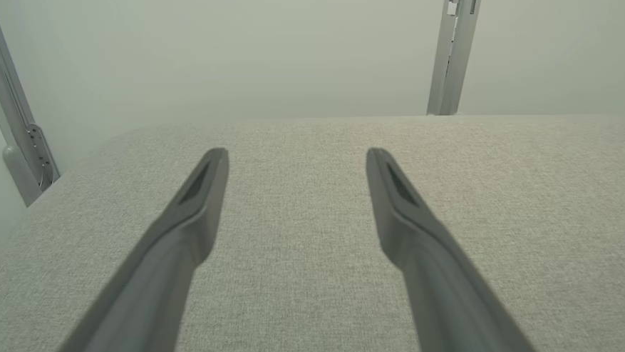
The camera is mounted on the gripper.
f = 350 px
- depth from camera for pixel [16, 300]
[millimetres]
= 254
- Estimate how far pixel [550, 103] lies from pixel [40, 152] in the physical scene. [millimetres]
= 1274
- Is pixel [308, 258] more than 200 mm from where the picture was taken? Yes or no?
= yes
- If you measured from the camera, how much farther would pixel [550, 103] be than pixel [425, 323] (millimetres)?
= 770
